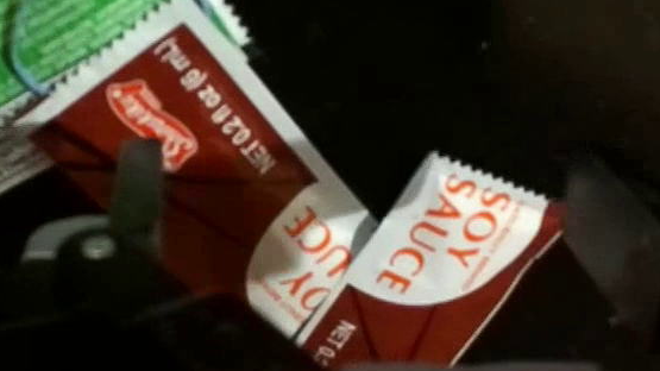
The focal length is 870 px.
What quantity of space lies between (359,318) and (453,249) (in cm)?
2.9

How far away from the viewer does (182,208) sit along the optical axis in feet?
0.630

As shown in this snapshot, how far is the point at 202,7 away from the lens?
16.7 centimetres

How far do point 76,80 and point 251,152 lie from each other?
0.041 meters

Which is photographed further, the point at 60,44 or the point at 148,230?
the point at 60,44

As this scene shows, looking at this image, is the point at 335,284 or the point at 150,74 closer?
the point at 150,74

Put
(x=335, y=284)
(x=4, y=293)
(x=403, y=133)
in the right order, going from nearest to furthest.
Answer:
1. (x=4, y=293)
2. (x=403, y=133)
3. (x=335, y=284)

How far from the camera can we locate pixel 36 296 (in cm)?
11.4

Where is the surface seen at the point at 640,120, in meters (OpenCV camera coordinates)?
(0.067, -0.015, 0.201)

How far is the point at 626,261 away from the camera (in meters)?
0.152

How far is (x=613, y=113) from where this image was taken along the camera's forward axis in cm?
19.9

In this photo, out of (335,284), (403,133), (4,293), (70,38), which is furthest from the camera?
(335,284)

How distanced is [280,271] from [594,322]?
84 millimetres

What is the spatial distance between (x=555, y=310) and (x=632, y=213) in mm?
88

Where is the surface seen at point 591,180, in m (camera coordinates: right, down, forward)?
(0.045, -0.001, 0.162)

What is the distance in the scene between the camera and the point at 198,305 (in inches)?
3.91

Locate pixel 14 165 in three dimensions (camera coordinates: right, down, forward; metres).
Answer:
(-0.067, -0.004, 0.180)

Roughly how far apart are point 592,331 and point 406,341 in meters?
0.049

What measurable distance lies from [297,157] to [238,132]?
0.015m

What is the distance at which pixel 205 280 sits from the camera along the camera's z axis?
0.673 feet

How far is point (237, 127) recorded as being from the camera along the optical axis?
0.602 feet

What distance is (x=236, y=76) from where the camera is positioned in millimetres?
177

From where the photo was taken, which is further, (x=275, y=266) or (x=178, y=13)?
(x=275, y=266)
